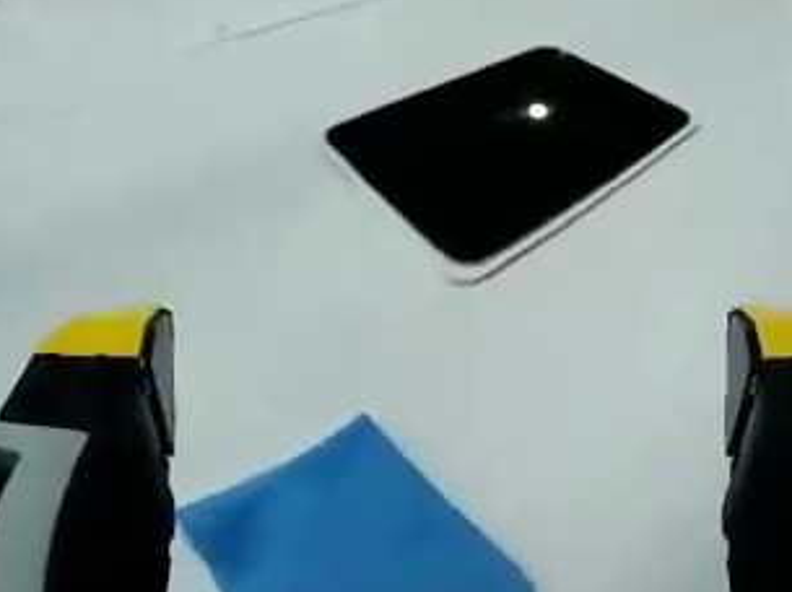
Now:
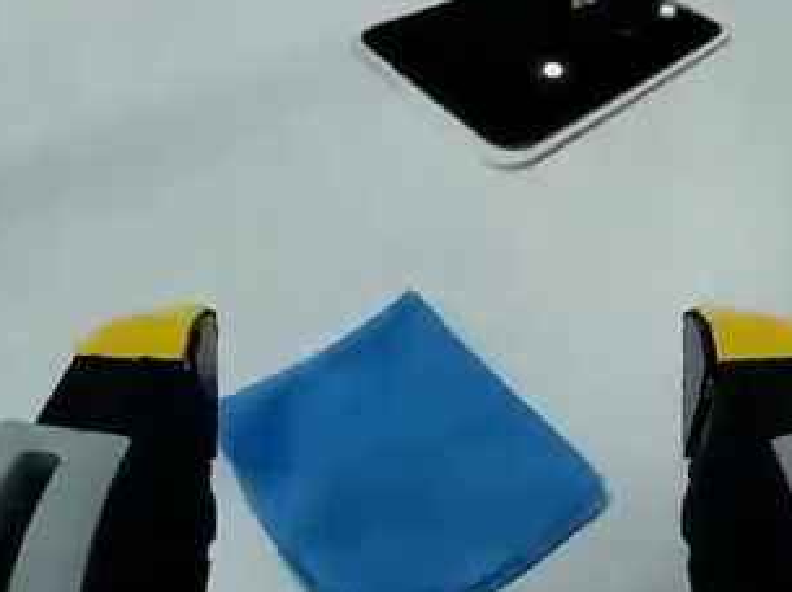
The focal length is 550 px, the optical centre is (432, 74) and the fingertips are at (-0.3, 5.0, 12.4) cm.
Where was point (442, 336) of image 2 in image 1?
[392, 456]
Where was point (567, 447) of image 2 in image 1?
[501, 556]
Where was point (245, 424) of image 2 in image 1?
[213, 524]
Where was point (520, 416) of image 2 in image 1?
[459, 529]
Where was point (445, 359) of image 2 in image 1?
[393, 479]
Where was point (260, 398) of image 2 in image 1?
[228, 504]
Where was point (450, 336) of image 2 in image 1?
[399, 456]
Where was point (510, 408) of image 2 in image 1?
[450, 522]
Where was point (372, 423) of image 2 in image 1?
[326, 532]
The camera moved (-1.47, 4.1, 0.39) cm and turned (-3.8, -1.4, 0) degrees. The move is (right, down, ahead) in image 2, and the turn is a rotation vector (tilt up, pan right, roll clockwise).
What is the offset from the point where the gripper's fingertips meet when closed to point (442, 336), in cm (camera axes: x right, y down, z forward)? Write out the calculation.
Same point in image 1: (392, 456)
Lens distortion: too large to triangulate
Depth ≈ 17.6 cm
Right of the camera ≈ 0.3 cm
Down from the camera ≈ 9.1 cm
Offset = (right, down, depth) - fingertips = (0.3, 9.1, 17.6) - (-0.3, 5.0, 12.4) = (0.6, 4.1, 5.2) cm
Between the fingers? no
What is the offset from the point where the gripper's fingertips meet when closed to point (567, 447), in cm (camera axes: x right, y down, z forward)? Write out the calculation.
Same point in image 1: (501, 556)
Lens distortion: too large to triangulate
Depth ≈ 14.0 cm
Right of the camera ≈ 4.2 cm
Down from the camera ≈ 11.7 cm
Offset = (right, down, depth) - fingertips = (4.2, 11.7, 14.0) - (-0.3, 5.0, 12.4) = (4.5, 6.7, 1.6) cm
Between the fingers? no
